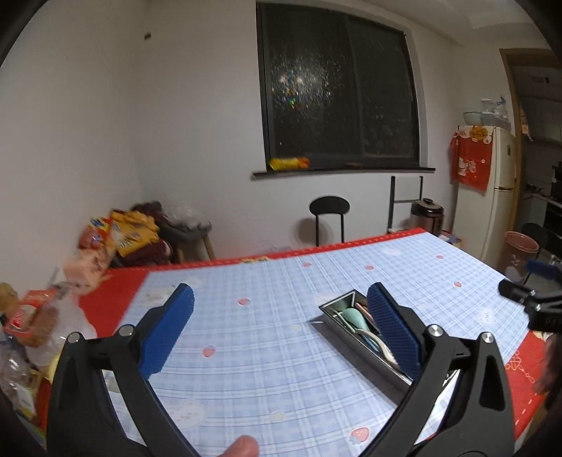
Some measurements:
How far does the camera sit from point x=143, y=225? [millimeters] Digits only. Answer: 888
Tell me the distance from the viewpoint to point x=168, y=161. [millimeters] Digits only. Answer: 1179
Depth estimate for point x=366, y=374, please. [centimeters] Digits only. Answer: 26.3
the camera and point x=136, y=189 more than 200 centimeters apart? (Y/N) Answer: N
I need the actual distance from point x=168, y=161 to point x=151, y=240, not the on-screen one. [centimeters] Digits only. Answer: 62.0
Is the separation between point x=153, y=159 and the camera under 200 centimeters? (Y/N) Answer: Y
